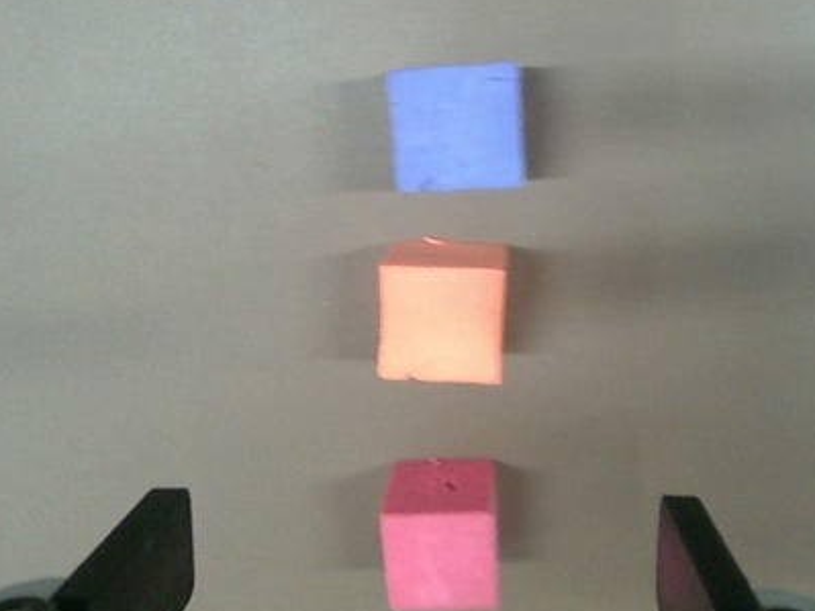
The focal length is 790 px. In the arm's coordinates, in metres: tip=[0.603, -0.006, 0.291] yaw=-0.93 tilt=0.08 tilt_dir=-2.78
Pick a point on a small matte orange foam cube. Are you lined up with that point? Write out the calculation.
Small matte orange foam cube: at (440, 285)
Spot straight below the gripper: (466, 287)
Gap right in the picture ≈ -0.013 m
Gap up in the picture ≈ 0.001 m
Picture right, in the arm's axes = (cos(yaw), sin(yaw)) = (cos(-0.93), sin(-0.93)) = (0.598, -0.802)
Picture up, in the arm's axes = (-sin(yaw), cos(yaw)) = (0.802, 0.598)
Move = gap right × picture right + gap up × picture up = -0.013 × (0.598, -0.802) + 0.001 × (0.802, 0.598) = (-0.007, 0.011) m
New position = tip + move = (0.603, -0.006) + (-0.007, 0.011) = (0.596, 0.005) m
Distance to move = √((-0.007)² + 0.011²) = 0.013 m
Lined up (within 0.02 m)? 0.013 < 0.02, so yes
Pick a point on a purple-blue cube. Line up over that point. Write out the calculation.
Purple-blue cube: at (458, 115)
Spot straight below the gripper: (466, 287)
Gap right in the picture ≈ -0.001 m
Gap up in the picture ≈ 0.086 m
Picture right, in the arm's axes = (cos(yaw), sin(yaw)) = (cos(-0.93), sin(-0.93)) = (0.598, -0.802)
Picture up, in the arm's axes = (-sin(yaw), cos(yaw)) = (0.802, 0.598)
Move = gap right × picture right + gap up × picture up = -0.001 × (0.598, -0.802) + 0.086 × (0.802, 0.598) = (0.068, 0.052) m
New position = tip + move = (0.603, -0.006) + (0.068, 0.052) = (0.671, 0.046) m
Distance to move = √(0.068² + 0.052²) = 0.086 m
Already lined up (within 0.02 m)? 0.086 ≥ 0.02, so no
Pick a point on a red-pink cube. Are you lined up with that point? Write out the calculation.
Red-pink cube: at (440, 507)
Spot straight below the gripper: (466, 287)
Gap right in the picture ≈ -0.017 m
Gap up in the picture ≈ -0.123 m
Picture right, in the arm's axes = (cos(yaw), sin(yaw)) = (cos(-0.93), sin(-0.93)) = (0.598, -0.802)
Picture up, in the arm's axes = (-sin(yaw), cos(yaw)) = (0.802, 0.598)
Move = gap right × picture right + gap up × picture up = -0.017 × (0.598, -0.802) + (-0.123) × (0.802, 0.598) = (-0.109, -0.060) m
New position = tip + move = (0.603, -0.006) + (-0.109, -0.060) = (0.494, -0.066) m
Distance to move = √((-0.109)² + (-0.060)²) = 0.124 m
Lined up (within 0.02 m)? 0.124 ≥ 0.02, so no
